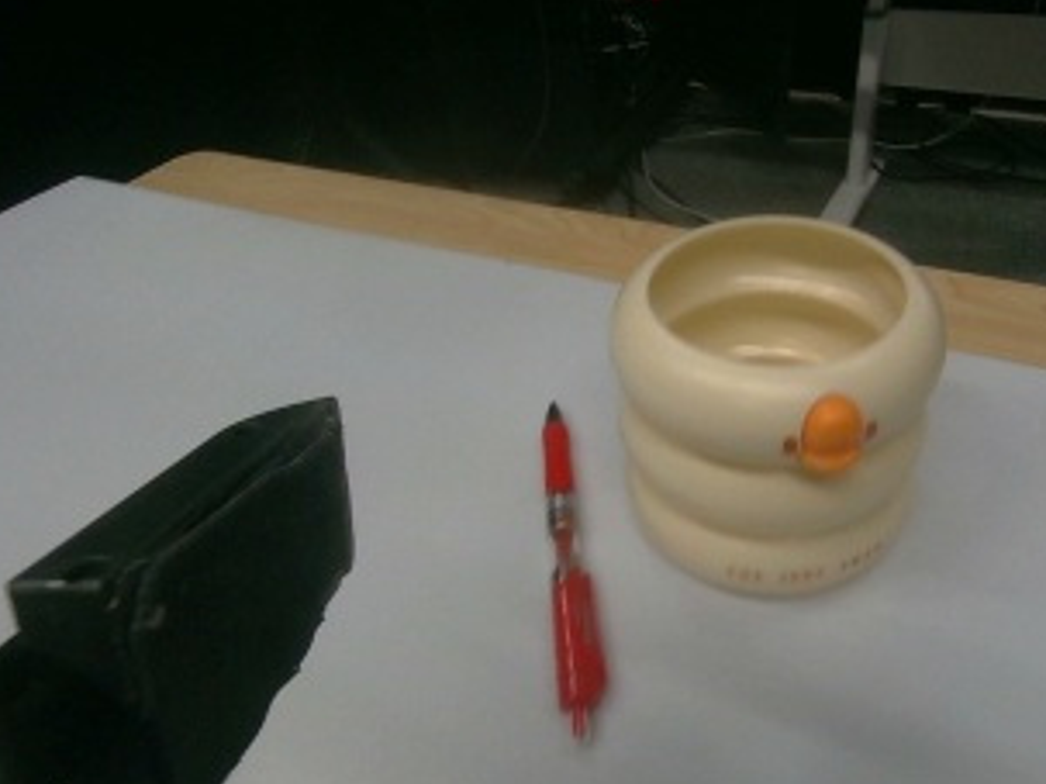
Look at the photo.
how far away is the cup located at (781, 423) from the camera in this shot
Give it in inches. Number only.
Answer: 7.9
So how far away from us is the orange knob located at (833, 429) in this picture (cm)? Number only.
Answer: 19.7
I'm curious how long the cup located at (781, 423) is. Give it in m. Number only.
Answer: 0.125
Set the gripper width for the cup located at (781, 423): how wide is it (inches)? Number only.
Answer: 3.5
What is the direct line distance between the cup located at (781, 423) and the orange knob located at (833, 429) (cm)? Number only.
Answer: 1.4
